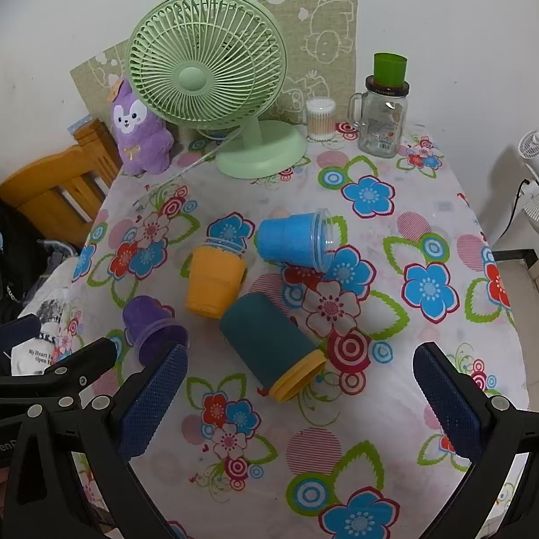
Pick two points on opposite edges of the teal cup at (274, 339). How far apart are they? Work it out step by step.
True size ≈ 6.4 cm
Edge pixels: (247, 366), (292, 322)
Apparent size = sqrt((292 - 247)^2 + (366 - 322)^2) = 63 px
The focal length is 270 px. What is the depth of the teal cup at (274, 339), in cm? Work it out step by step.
Distance from the camera = focal length * true size / apparent size = 270 * 6.4 / 63 = 27.4 cm
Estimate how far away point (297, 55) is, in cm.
40.2
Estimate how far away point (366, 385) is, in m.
0.271
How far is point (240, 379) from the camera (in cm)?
28.6
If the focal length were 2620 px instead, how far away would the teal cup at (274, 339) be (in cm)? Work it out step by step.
Distance from the camera = focal length * true size / apparent size = 2620 * 6.4 / 63 = 266.2 cm
